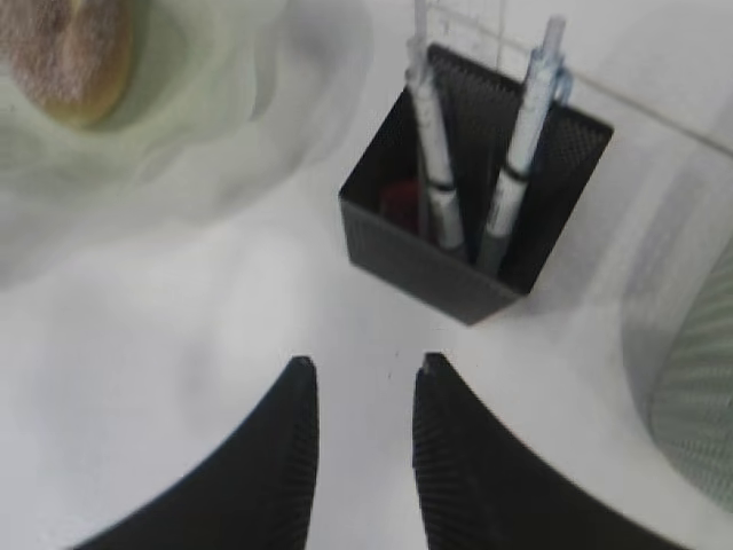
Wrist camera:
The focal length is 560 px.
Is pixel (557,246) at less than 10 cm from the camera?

no

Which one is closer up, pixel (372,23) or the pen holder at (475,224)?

pen holder at (475,224)

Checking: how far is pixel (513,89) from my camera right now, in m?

0.204

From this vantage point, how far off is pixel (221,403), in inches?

10.9

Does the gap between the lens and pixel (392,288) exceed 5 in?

yes

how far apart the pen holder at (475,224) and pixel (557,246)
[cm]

5.7

